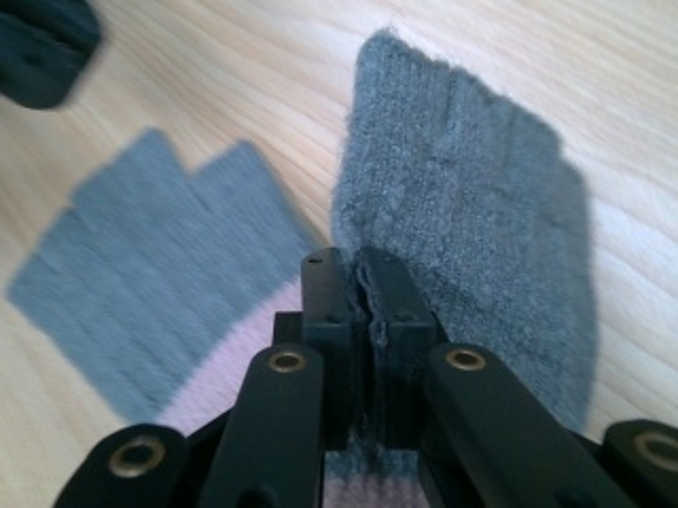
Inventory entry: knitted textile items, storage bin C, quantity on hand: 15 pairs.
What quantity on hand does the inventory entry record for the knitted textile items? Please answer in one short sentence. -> The inventory entry records 15 pairs on hand.
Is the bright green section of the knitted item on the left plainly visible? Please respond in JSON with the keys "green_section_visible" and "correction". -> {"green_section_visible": false, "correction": "The knitted item on the left has a pale pink section, not a bright green one."}
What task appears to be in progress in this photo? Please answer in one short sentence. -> A gripper appears to be grasping a knitted item in order to handle it.
Has the spot at (331, 430) got more than 0.06 m of space between it and the camera? Format: JSON -> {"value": true}
Distance of the spot at (467, 212) from the lens, in meters? Format: JSON -> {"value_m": 0.145}
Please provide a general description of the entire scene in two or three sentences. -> Two knitted items, mostly grey, lie on a surface with a light wood grain. Black mechanical parts with brass-coloured rings occupy the lower foreground. Part of a dark object is visible in the upper-left corner.
How far from the camera would you say the spot at (556, 117) is, in meters? Format: JSON -> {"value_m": 0.162}
